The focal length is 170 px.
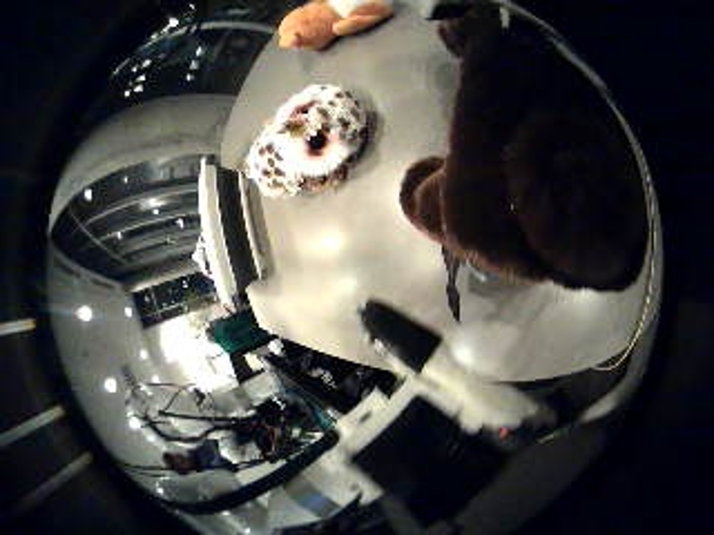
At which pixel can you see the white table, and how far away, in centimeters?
(358, 246), 19.7 centimeters

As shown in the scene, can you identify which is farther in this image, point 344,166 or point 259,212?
point 259,212

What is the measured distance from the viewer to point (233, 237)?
0.34 metres

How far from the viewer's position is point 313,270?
0.884 feet

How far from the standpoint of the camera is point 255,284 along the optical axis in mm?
535

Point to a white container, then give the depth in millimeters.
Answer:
(224, 224), 318 millimeters

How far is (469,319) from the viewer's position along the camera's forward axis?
0.429 feet

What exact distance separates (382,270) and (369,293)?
37 mm

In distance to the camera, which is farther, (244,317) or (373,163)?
(244,317)

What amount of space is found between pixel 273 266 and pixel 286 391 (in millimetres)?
457

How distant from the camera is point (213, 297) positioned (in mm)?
5185

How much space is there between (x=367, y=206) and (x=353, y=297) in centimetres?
11.8

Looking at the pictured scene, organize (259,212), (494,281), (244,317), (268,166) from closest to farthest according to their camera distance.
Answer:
(494,281) < (268,166) < (259,212) < (244,317)

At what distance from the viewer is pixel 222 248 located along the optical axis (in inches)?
11.84

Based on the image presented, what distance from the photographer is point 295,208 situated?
10.36 inches

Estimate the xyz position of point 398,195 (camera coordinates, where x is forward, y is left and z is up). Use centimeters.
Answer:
(15.0, -4.2, 6.5)

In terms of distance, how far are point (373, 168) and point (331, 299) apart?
0.628 ft

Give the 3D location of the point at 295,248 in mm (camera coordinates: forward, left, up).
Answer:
(291, 105, 27)

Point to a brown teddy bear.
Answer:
[547, 157]

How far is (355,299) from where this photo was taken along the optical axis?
0.22 meters
